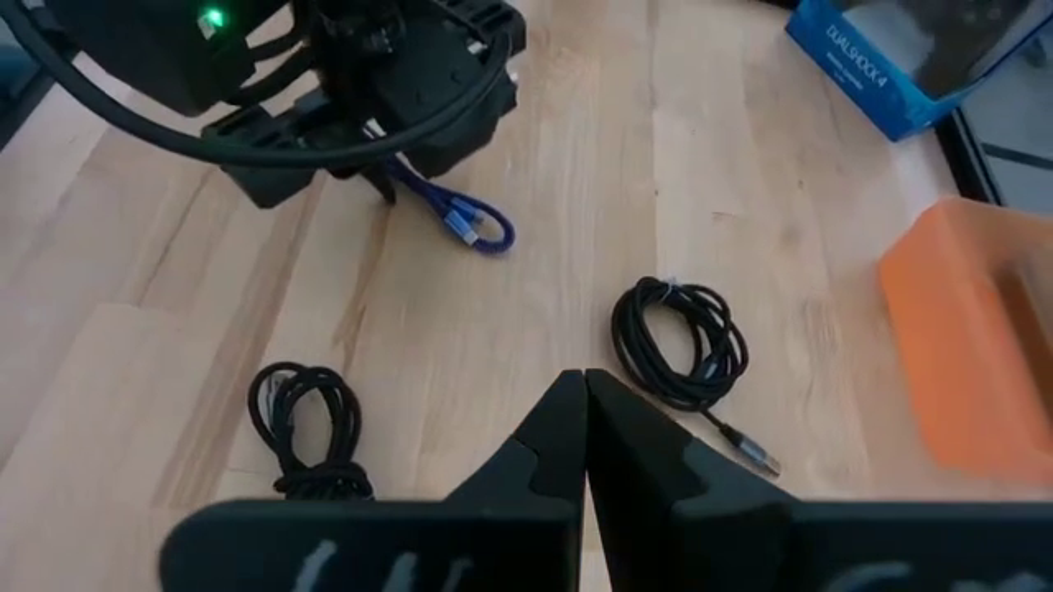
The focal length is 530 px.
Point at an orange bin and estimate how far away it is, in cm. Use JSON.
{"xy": [963, 268], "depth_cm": 33.7}
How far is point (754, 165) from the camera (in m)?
0.444
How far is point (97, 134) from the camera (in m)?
0.335
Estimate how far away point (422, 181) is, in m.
0.354
